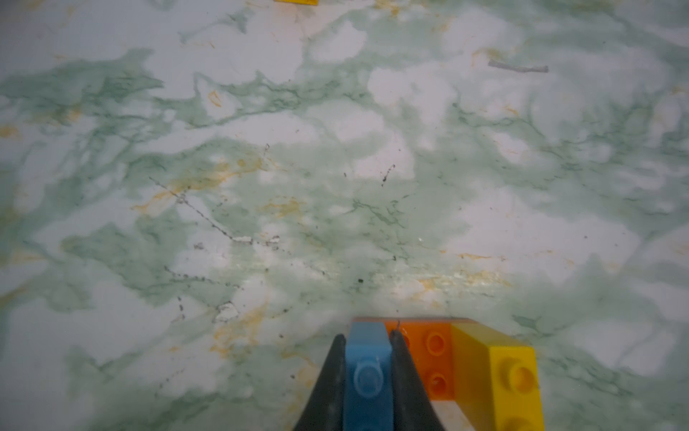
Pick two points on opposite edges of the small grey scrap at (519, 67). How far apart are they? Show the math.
Physical size ≈ 4.3 cm
Endpoints: (488, 64), (548, 70)
Apparent size = sqrt((548 - 488)^2 + (70 - 64)^2) = 60 px
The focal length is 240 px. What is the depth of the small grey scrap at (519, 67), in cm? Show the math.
Distance = focal length * physical size / apparent size = 240 * 4.3 / 60 = 17.2 cm
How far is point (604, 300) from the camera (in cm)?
13.4
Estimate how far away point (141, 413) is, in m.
0.114
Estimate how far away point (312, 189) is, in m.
0.142
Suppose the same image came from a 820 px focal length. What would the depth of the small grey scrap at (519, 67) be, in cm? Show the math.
Distance = focal length * physical size / apparent size = 820 * 4.3 / 60 = 58.8 cm
